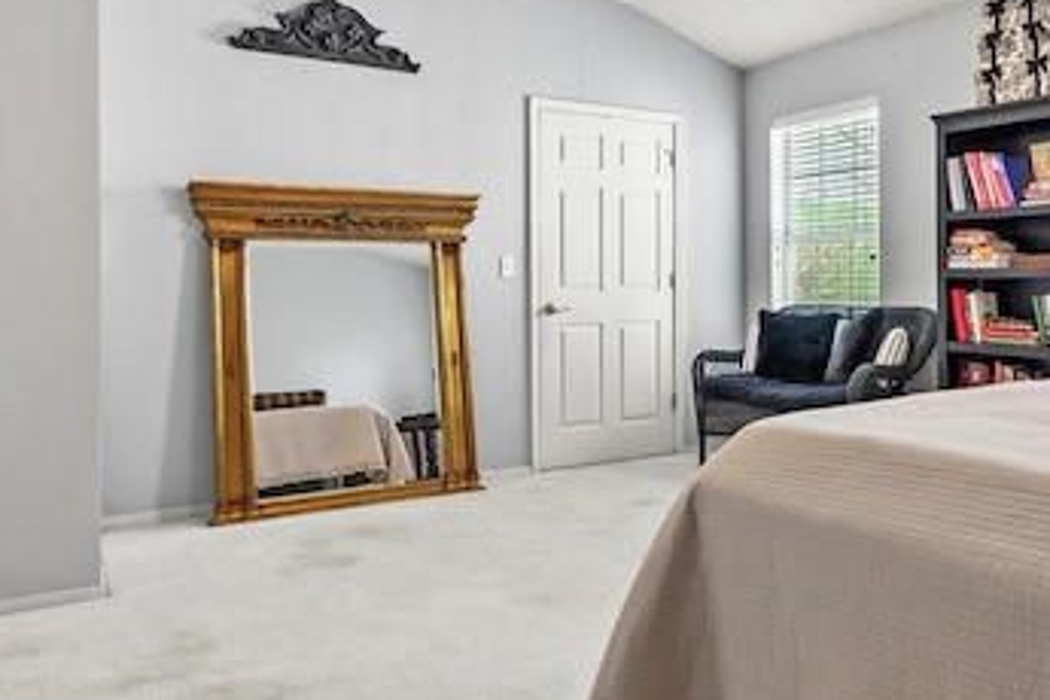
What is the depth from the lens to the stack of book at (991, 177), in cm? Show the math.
Edge pixels: (945, 181), (1028, 181)
Real span across the line of sight ≈ 35.2 cm
Span in the image = 1028 - 945 = 83 px
Focal length ≈ 990 px
Distance from the camera = focal length * real span / span in the image = 990 * 35.2 / 83 = 419.9 cm
